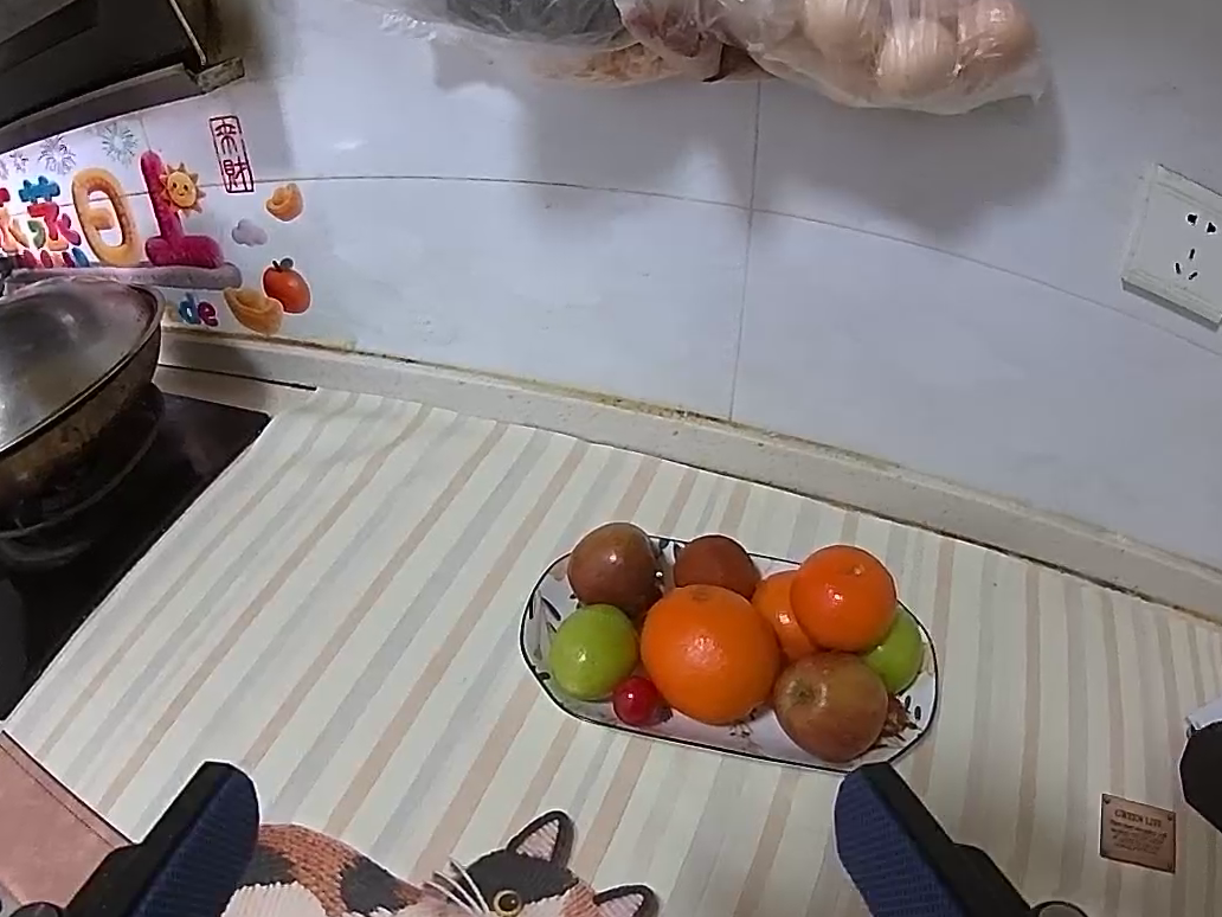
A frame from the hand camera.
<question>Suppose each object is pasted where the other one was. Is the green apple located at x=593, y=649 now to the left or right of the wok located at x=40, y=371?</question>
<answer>Left.</answer>
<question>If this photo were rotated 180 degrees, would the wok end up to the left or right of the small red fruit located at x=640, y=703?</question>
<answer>Right.</answer>
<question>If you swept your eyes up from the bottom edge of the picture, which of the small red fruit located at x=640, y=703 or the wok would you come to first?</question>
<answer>The small red fruit.</answer>
